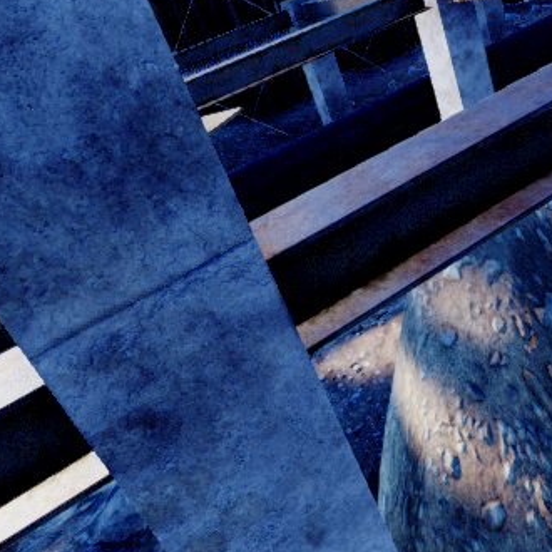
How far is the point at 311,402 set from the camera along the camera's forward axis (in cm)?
173

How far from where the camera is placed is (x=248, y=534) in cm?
182

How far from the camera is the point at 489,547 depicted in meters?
3.92

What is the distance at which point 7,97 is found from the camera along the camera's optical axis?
1.14 m

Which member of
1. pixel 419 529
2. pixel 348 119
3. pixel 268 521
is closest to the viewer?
pixel 268 521

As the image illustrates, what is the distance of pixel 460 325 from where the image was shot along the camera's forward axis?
407cm

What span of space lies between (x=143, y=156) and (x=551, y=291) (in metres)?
3.82

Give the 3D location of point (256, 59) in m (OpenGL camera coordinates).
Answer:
(-0.24, 2.72, -6.38)

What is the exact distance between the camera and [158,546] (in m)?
6.21

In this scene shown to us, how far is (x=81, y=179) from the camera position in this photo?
1250 mm

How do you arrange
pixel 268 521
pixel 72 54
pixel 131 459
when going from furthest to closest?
pixel 268 521 > pixel 131 459 > pixel 72 54

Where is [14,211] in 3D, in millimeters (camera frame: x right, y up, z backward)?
(-569, 153, -1231)

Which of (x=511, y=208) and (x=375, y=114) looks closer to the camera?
(x=511, y=208)

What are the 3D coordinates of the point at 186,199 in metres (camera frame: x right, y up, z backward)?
(-0.22, 0.20, -1.35)

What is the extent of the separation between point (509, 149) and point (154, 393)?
1.55 meters

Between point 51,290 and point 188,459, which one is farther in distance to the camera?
point 188,459

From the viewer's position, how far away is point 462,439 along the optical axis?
3941mm

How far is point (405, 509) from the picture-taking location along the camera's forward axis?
449 centimetres

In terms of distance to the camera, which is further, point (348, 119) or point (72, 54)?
point (348, 119)

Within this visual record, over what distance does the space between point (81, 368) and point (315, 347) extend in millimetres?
721

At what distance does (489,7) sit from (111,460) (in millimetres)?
14333

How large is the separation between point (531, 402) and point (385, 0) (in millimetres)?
5394

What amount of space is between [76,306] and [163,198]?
0.33m
